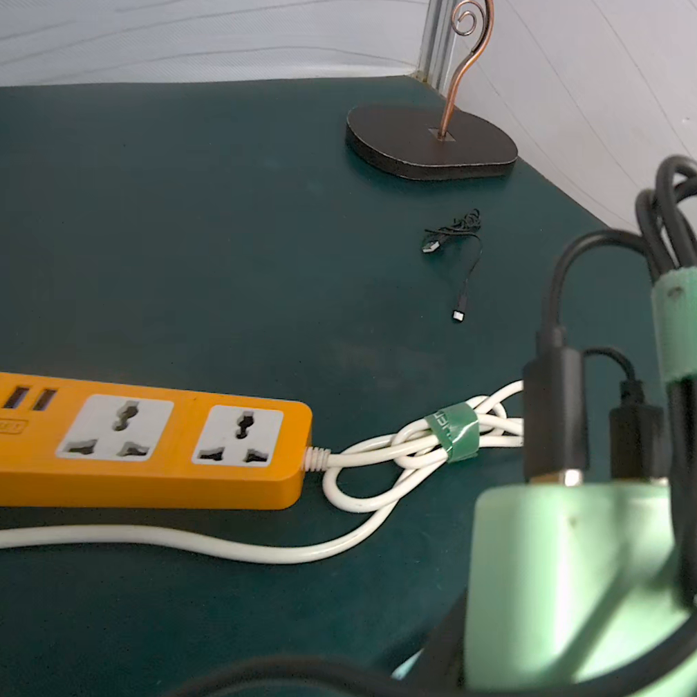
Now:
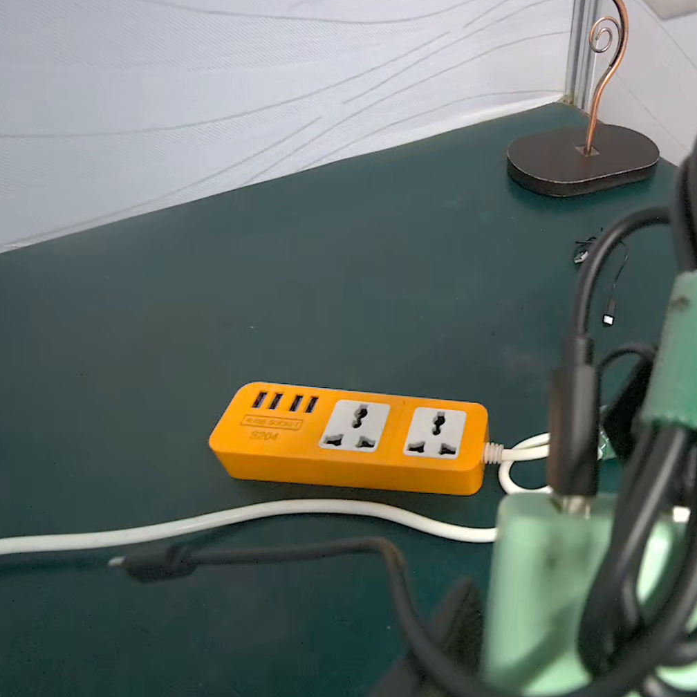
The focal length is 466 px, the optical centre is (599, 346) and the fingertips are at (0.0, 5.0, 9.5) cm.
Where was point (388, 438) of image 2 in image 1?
[169, 443]
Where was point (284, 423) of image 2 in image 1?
out of view
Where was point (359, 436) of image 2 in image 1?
[124, 442]
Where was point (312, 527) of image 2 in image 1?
[41, 564]
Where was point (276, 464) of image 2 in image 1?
out of view
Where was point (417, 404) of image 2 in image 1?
[215, 401]
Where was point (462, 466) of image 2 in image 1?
[275, 475]
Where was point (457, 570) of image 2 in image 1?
[263, 599]
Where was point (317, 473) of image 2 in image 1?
[50, 491]
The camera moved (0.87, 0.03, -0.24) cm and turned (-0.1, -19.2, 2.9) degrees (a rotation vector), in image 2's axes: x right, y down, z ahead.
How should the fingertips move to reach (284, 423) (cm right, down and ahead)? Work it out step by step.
Same point in image 1: out of view, so can't triangulate
Depth by eye ≈ 28.1 cm
Right of the camera ≈ -19.0 cm
Down from the camera ≈ 4.4 cm
From the fingertips = (right, down, depth) − fingertips = (-19.0, 4.4, 28.1) − (0.0, 5.0, 9.5) = (-19.0, -0.6, 18.6) cm
Would closing now pinch that exact spot? no
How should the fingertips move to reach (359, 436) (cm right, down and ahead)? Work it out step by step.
Same point in image 1: (124, 442)
Lens distortion: small, but non-square pixels can throw off triangulation
Depth by eye ≈ 28.2 cm
Right of the camera ≈ -14.5 cm
Down from the camera ≈ 5.1 cm
From the fingertips = (right, down, depth) − fingertips = (-14.5, 5.1, 28.2) − (0.0, 5.0, 9.5) = (-14.5, 0.1, 18.7) cm
Would closing now pinch that exact spot? no
